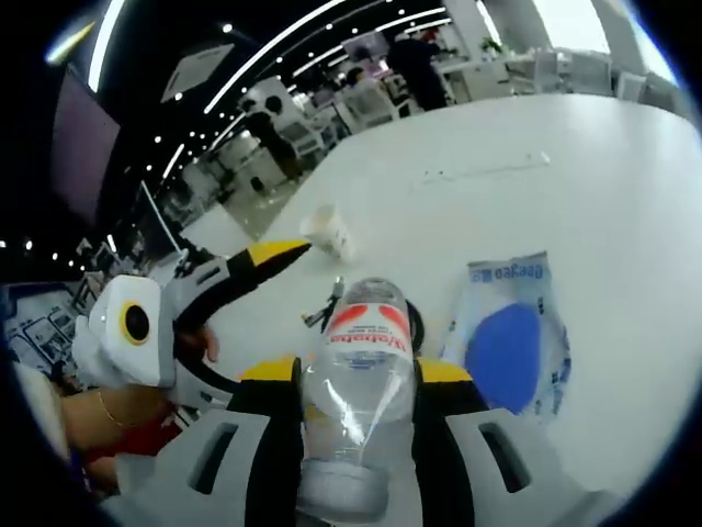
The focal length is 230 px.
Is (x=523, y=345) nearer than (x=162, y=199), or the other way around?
(x=523, y=345)

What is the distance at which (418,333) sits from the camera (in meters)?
0.232

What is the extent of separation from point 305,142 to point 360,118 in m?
0.741

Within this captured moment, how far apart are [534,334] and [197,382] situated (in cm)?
28.6

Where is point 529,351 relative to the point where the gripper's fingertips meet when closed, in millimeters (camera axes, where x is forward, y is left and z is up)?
(30, -147, -30)

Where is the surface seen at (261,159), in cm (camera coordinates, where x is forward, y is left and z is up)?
(423.5, 197.5, 204.6)

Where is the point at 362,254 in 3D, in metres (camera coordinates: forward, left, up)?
(0.381, -0.009, 0.007)

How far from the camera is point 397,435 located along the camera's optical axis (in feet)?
0.221

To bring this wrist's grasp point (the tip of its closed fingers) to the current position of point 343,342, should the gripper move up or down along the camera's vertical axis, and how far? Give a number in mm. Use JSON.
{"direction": "up", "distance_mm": 20}

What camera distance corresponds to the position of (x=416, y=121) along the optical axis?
0.778 m

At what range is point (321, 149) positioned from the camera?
2.708m

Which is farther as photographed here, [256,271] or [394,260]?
[394,260]

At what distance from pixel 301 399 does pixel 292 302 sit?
31.7cm

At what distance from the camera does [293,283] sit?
0.416 m

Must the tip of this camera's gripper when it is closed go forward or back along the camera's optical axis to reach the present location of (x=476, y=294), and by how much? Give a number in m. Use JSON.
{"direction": "forward", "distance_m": 0.101}

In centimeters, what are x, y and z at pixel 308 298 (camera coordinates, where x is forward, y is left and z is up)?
(37.0, 7.8, -6.4)

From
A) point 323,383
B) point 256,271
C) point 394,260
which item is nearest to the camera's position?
point 323,383

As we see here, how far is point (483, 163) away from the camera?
15.56 inches

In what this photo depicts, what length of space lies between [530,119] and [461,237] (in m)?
0.526

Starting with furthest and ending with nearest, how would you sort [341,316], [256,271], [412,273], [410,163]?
[410,163] → [412,273] → [256,271] → [341,316]

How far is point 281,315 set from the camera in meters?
0.372

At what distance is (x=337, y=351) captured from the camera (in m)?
0.089

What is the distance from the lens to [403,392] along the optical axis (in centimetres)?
7.7

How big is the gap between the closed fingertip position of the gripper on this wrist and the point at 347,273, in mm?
241

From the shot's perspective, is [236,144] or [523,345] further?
[236,144]

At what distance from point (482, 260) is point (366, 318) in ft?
0.718

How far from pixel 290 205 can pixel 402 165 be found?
1.239 feet
